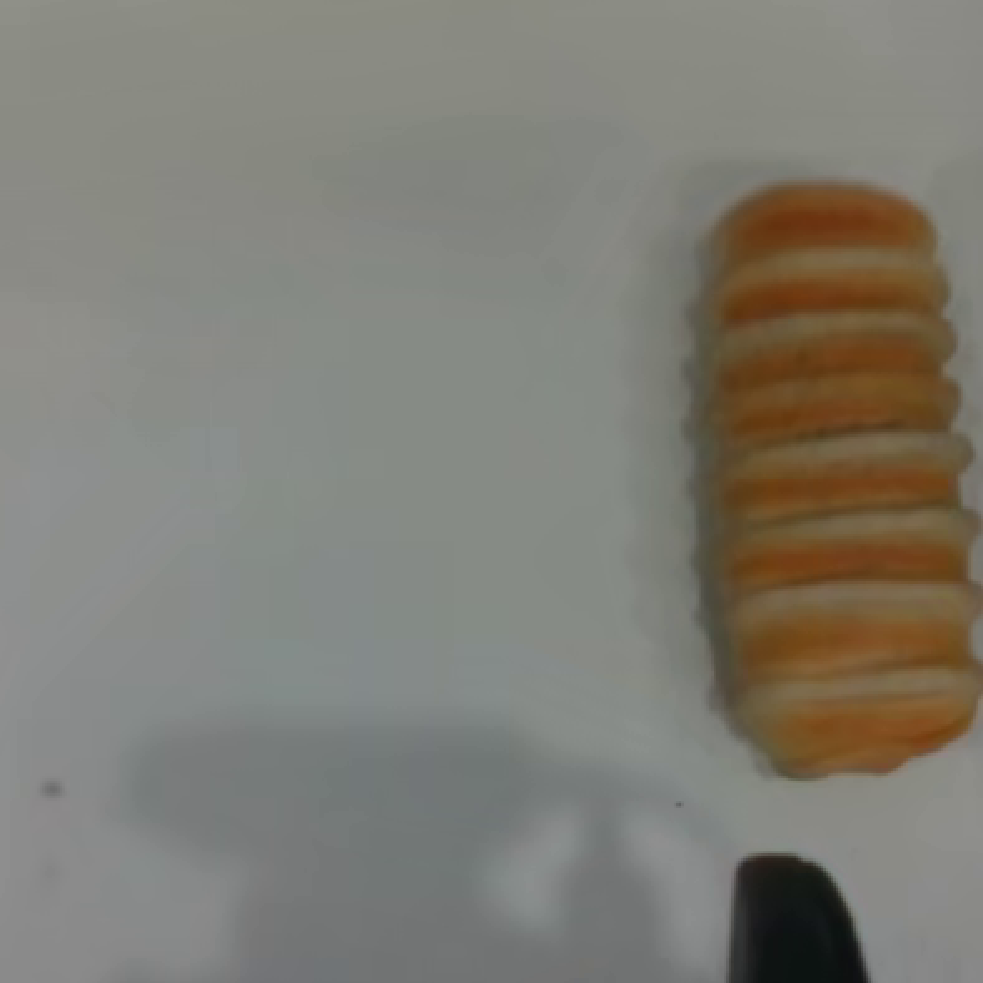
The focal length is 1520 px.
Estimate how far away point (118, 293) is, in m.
0.404
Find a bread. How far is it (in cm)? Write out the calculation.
Pixel: (849, 600)
Edges: (818, 184), (860, 769)
Apparent span = √((860 - 818)² + (769 - 184)²) = 587 px
Physical span ≈ 14.8 cm
Distance from the camera = focal length · physical span / apparent span = 1520 · 14.8 / 587 = 38.3 cm
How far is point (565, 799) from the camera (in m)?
0.386
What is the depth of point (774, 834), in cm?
38.8
